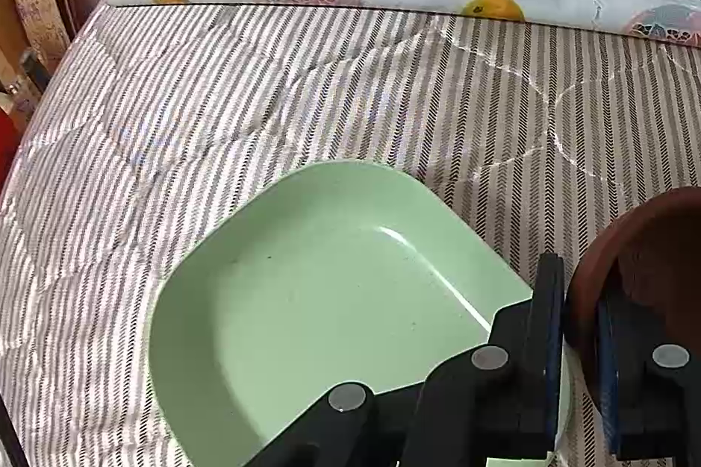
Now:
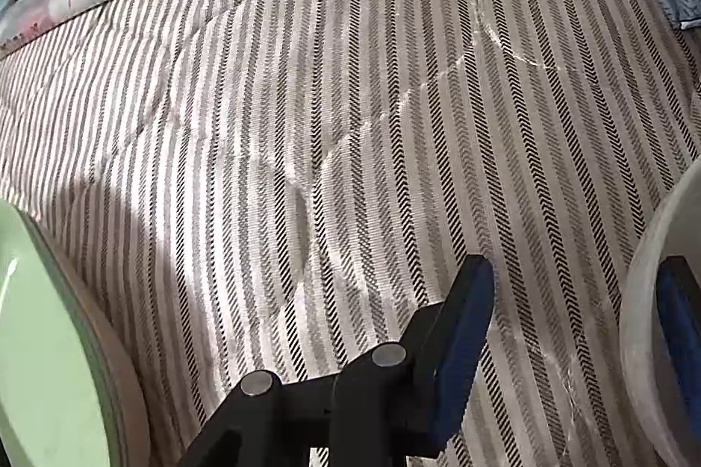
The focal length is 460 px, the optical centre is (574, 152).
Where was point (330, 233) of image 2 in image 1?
hidden
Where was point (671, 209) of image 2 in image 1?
out of view
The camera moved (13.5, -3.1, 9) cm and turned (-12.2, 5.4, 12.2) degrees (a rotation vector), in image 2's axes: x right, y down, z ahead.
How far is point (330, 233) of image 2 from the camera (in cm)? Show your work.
Same point in image 1: hidden, so can't triangulate
Depth by eye ≈ 13.8 cm
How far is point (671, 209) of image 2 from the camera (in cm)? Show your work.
Same point in image 1: out of view, so can't triangulate
Depth by eye ≈ 10.3 cm
